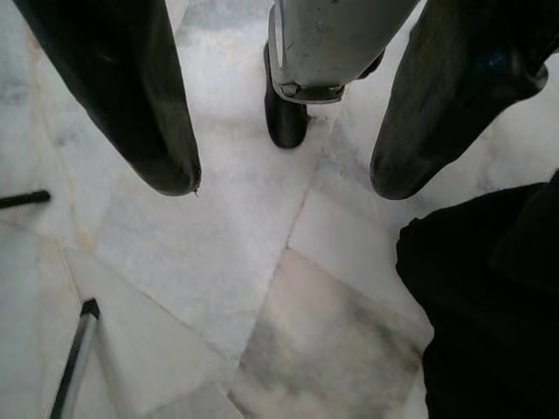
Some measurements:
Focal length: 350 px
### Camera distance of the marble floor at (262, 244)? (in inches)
24.0 in

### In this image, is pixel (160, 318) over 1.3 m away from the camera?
no

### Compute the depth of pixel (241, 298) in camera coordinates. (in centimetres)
61.1 cm

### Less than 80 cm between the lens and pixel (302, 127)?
yes

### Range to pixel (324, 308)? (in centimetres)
61.2 cm

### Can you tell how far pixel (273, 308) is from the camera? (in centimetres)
61.1 cm

